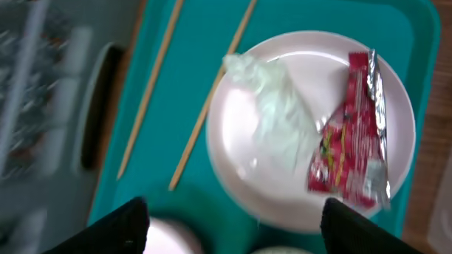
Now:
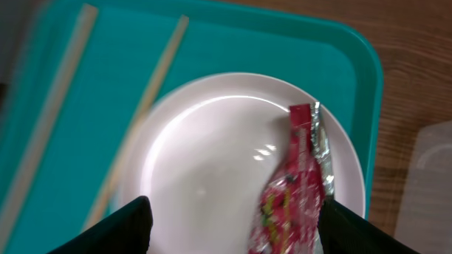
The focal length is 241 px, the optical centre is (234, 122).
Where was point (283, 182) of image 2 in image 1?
[340, 120]
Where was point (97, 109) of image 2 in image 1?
[189, 66]
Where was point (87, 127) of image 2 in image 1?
[182, 79]
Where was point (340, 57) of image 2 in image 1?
[398, 16]
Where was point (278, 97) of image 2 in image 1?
[338, 52]
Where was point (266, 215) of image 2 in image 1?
[325, 148]
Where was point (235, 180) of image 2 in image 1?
[299, 120]
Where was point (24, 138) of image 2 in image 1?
[138, 87]
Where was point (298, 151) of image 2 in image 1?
[355, 93]
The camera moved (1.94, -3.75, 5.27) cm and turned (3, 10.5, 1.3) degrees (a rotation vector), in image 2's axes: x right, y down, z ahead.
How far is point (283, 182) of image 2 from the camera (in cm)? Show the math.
Match in image 1: (340, 120)
Lens distortion: small
With the camera's turn undone = (340, 120) rotated by (-3, -10.5, -1.3) degrees = (291, 131)
Shift in y = 131 − 182 = -51 px
Pixels from centre = 131 − 122 = 9 px
Depth = (focal length × move down − pixels from centre × move ahead) / shift = (241 × (-3.75) − 9 × 5.27) / (-51) = (-903.75 − 47.43) / (-51) = -951.18 / (-51) = 18.7 cm
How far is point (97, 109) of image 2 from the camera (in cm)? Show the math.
Match in image 1: (189, 66)
Lens distortion: small
With the camera's turn undone = (189, 66) rotated by (-3, -10.5, -1.3) degrees = (141, 78)
Shift in x = 141 − 97 = 44 px
Pixels from centre = 141 − 234 = -93 px
Depth = (focal length × move right − pixels from centre × move ahead) / shift = (241 × 1.94 − (-93) × 5.27) / 44 = (467.54 − (-490.11)) / 44 = 957.65 / 44 = 21.8 cm
